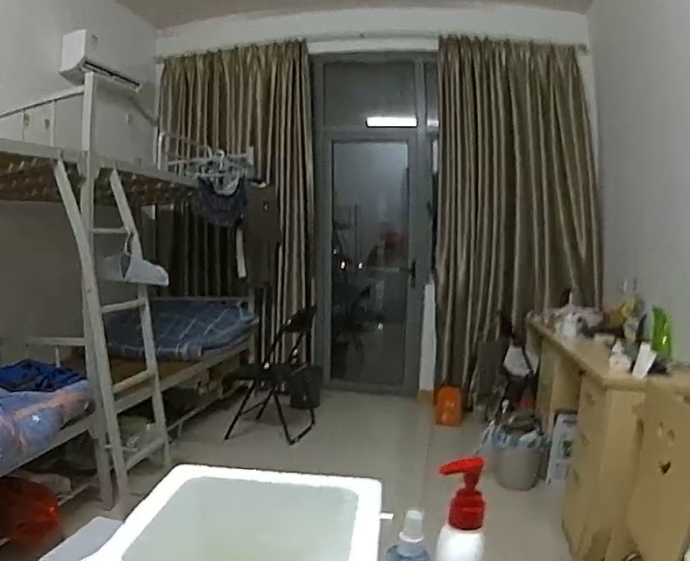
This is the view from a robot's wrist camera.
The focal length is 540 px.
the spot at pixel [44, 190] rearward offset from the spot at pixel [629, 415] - 0.85m
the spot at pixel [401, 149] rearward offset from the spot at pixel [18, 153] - 2.45m
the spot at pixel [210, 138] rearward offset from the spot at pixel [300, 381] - 0.63m
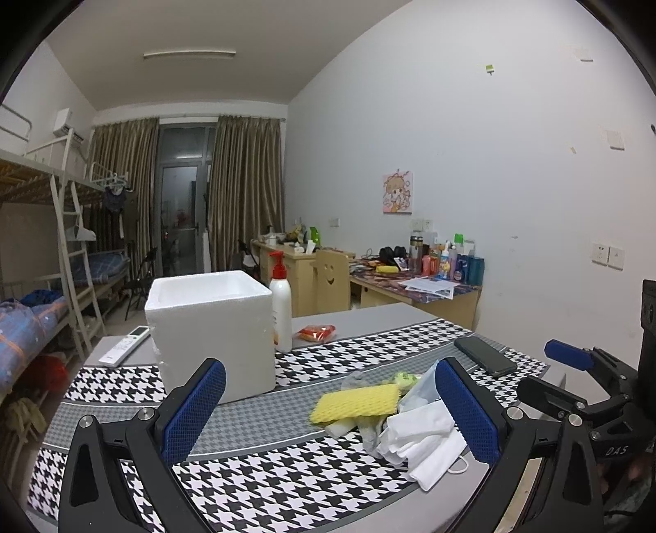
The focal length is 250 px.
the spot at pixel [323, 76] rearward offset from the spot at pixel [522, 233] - 1.46m
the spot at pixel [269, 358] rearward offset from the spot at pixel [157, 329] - 0.10m
